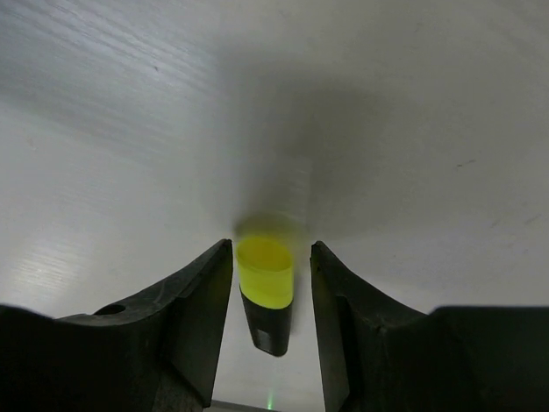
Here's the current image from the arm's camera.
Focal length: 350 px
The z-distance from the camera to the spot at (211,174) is 5.0 inches.
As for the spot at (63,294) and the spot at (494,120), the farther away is the spot at (63,294).
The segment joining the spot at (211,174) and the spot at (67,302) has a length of 6.1 inches.
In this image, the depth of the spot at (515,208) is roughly 5.1 inches.
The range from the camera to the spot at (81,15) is 3.5 inches.
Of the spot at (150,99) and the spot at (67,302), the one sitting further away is the spot at (67,302).
